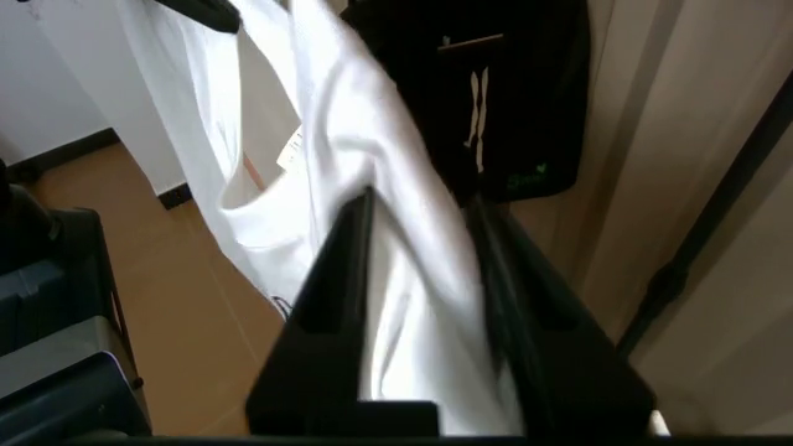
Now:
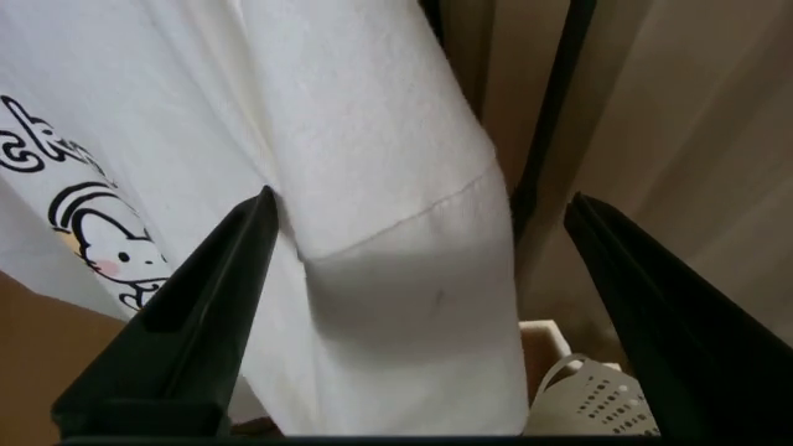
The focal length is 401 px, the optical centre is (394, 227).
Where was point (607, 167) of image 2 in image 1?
[756, 260]
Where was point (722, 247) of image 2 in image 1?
out of view
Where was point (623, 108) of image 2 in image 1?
[787, 202]
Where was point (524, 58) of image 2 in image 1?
[672, 139]
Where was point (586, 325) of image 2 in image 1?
[701, 426]
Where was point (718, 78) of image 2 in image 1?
out of view
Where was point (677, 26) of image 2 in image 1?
out of view
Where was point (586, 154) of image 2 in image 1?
[732, 242]
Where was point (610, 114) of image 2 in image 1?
[768, 206]
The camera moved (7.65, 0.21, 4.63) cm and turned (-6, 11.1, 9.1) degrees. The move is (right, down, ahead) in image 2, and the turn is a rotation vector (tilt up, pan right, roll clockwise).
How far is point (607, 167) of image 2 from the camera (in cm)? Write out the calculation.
Same point in image 1: (756, 260)
Lens distortion: too large to triangulate
Depth by eye ≈ 66.6 cm
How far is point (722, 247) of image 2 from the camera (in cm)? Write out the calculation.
Same point in image 1: out of view, so can't triangulate
Depth by eye ≈ 62.1 cm
